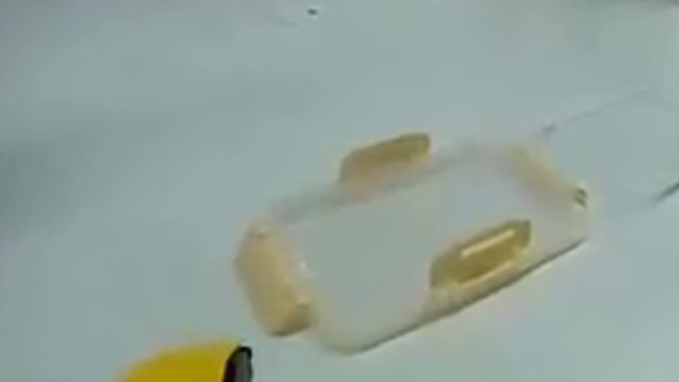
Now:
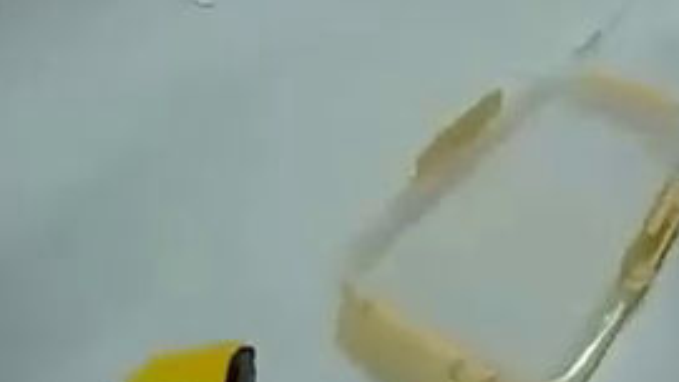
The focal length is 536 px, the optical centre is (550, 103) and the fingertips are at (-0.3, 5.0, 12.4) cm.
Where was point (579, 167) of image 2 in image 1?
[468, 210]
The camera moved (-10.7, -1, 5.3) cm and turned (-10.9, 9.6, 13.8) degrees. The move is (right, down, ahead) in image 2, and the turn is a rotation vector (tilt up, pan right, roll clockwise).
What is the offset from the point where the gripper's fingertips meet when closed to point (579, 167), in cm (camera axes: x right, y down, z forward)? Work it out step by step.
Match in image 1: (468, 210)
Lens distortion: small
Corrected for the turn = (468, 210) rotated by (10.9, -9.6, -13.8) degrees = (393, 137)
Shift in x = 393 − 579 = -186 px
Pixels from centre = 393 − 550 = -157 px
Depth = (focal length × move right − pixels from centre × move ahead) / shift = (536 × (-10.7) − (-157) × 5.3) / (-186) = (-5735.2 − (-832.1)) / (-186) = -4903.1 / (-186) = 26.4 cm
Right of the camera = (x − centre x) × depth / focal length = (579 − 550) × 26.4 / 536 = 1.4 cm
Down from the camera = (y − centre y) × depth / focal length = (167 − 103) × 26.4 / 536 = 3.2 cm
Offset = (right, down, depth) − fingertips = (1.4, 3.2, 26.4) − (-0.3, 5.0, 12.4) = (1.7, -1.8, 14.0) cm
Between the fingers? no
